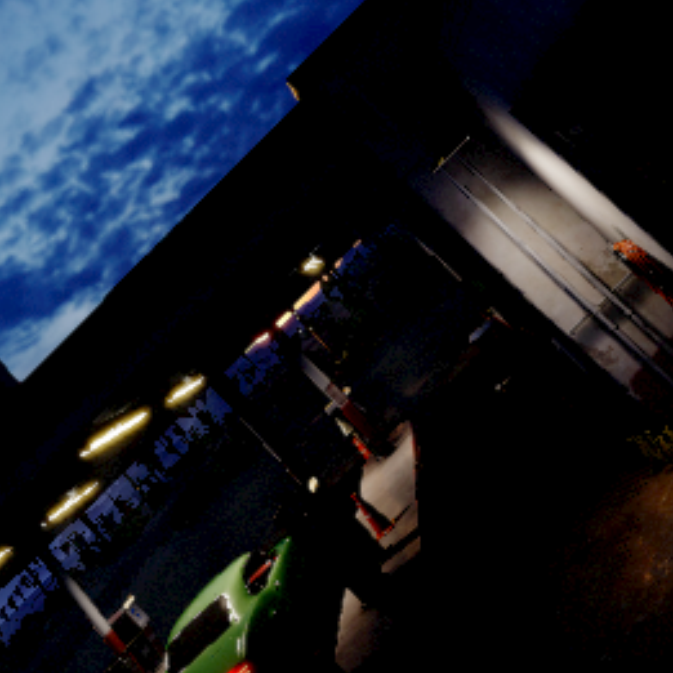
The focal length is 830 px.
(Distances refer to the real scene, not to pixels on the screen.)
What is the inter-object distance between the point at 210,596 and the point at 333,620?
71.9 inches

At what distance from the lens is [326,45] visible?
26.8ft

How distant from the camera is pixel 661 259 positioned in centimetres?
730

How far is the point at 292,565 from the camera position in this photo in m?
14.0

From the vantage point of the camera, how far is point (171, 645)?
1249 cm

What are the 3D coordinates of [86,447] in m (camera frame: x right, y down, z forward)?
(-3.62, 1.52, 11.92)

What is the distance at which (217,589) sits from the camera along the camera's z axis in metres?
12.7

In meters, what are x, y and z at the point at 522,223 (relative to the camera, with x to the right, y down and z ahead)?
(1.73, -1.17, 8.32)

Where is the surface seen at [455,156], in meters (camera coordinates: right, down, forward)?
(1.12, -1.81, 8.18)

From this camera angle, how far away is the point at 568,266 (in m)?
8.34

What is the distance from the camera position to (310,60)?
8201 mm

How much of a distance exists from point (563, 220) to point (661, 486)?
8.06 feet

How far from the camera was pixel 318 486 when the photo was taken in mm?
12616

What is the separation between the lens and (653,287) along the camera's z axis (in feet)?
25.6
